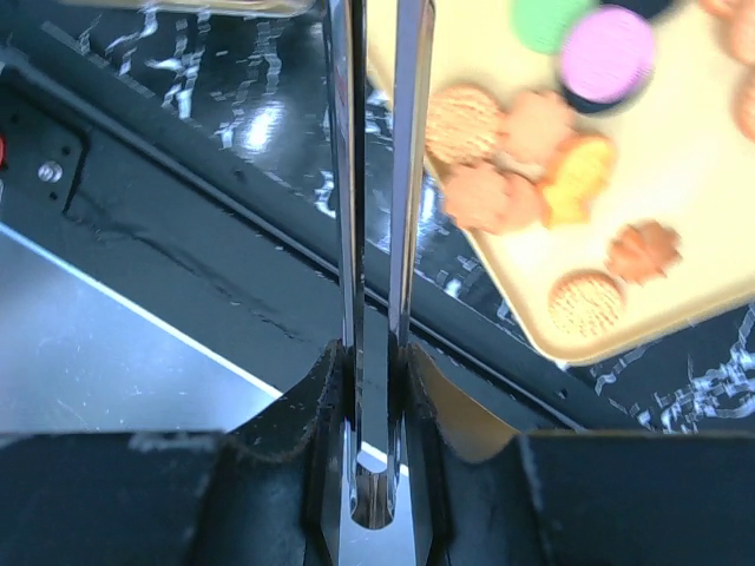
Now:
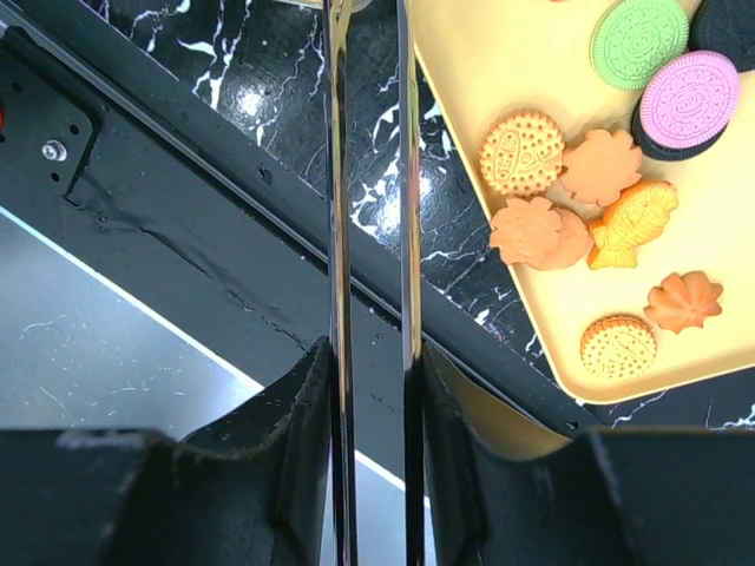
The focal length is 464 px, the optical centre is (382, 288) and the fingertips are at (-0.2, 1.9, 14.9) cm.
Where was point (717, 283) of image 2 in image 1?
[671, 230]
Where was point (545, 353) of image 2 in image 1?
[517, 319]
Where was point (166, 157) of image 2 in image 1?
[149, 168]
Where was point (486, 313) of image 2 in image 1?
[456, 284]
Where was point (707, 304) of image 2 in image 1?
[665, 253]
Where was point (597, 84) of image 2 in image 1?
[521, 51]
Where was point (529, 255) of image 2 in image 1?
[483, 219]
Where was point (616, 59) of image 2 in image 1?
[535, 26]
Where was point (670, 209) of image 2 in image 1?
[611, 162]
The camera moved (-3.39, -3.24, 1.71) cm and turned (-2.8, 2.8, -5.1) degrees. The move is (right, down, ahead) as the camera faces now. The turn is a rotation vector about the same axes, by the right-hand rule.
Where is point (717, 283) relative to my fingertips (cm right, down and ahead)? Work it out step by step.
Match in image 1: (671, 230)
Lens distortion: small
Corrected for the turn = (671, 230) rotated by (2.8, -2.8, 5.1) degrees = (647, 233)
Shift in x = 647 - 717 = -70 px
Pixels from centre = 647 - 382 = 265 px
Depth = (focal length * move right - pixels from centre * move ahead) / shift = (464 * (-3.39) - 265 * 1.71) / (-70) = (-1572.96 - 453.15) / (-70) = -2026.11 / (-70) = 28.9 cm
Right of the camera ~ 21.2 cm
Down from the camera ~ -0.3 cm
Offset = (right, down, depth) - fingertips = (21.2, -0.3, 28.9) - (-0.2, 1.9, 14.9) = (21.4, -2.2, 14.0) cm
If I closed now, would that point be between the fingertips? no
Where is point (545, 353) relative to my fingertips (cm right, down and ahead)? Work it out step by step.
Match in image 1: (517, 319)
Lens distortion: small
Corrected for the turn = (517, 319) rotated by (2.8, -2.8, 5.1) degrees = (490, 307)
Shift in x = 490 - 545 = -55 px
Pixels from centre = 490 - 382 = 108 px
Depth = (focal length * move right - pixels from centre * move ahead) / shift = (464 * (-3.39) - 108 * 1.71) / (-55) = (-1572.96 - 184.68) / (-55) = -1757.64 / (-55) = 32.0 cm
Right of the camera = (x - centre x) * depth / focal length = (545 - 382) * 32.0 / 464 = 11.2 cm
Down from the camera = (y - centre y) * depth / focal length = (353 - 288) * 32.0 / 464 = 4.5 cm
Offset = (right, down, depth) - fingertips = (11.2, 4.5, 32.0) - (-0.2, 1.9, 14.9) = (11.4, 2.6, 17.1) cm
If I closed now, would that point be between the fingertips? no
